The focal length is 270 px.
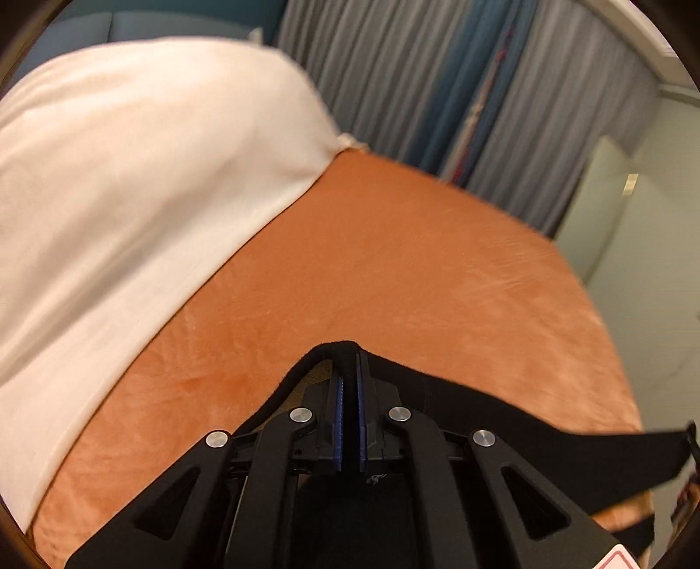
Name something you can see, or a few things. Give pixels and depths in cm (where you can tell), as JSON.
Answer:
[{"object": "bed", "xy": [394, 272], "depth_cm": 54.4}, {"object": "white quilt", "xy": [130, 174]}]

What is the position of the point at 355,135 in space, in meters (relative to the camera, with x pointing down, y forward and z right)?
(-1.141, 1.699, 0.024)

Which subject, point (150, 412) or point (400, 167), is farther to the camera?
point (400, 167)

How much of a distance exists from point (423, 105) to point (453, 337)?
1.726 m

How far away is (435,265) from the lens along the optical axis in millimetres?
615

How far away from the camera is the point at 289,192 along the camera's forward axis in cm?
63.6

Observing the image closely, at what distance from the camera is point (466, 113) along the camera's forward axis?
1.414 m

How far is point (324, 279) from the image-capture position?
0.467 metres

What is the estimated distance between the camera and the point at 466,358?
1.379ft

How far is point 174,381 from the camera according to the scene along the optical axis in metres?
0.256

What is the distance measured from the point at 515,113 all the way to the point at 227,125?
188.6 centimetres

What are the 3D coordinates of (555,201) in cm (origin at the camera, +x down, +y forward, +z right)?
(-72.2, 155.2, 157.0)

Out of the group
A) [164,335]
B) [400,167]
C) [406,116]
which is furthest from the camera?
[406,116]

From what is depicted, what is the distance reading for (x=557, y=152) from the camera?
1348 millimetres

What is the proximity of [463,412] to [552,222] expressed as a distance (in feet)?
6.966

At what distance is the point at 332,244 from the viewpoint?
554mm

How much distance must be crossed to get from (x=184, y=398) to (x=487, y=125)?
2.072m

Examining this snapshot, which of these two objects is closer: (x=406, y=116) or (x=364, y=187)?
(x=364, y=187)
